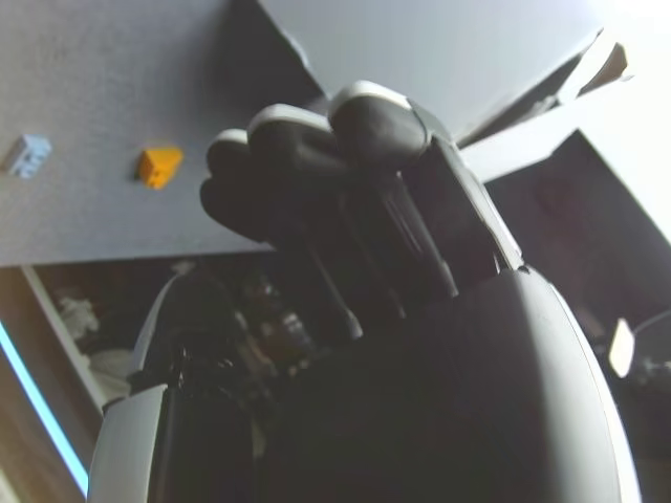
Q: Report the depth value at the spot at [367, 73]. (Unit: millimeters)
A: 197 millimeters from the camera.
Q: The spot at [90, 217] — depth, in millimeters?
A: Approximately 343 millimeters.
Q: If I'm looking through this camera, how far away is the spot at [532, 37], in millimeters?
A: That's 172 millimeters.
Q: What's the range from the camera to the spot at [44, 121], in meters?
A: 0.226 meters.
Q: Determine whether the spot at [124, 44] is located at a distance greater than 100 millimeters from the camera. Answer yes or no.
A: yes
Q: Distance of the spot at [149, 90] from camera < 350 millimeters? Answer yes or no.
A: yes
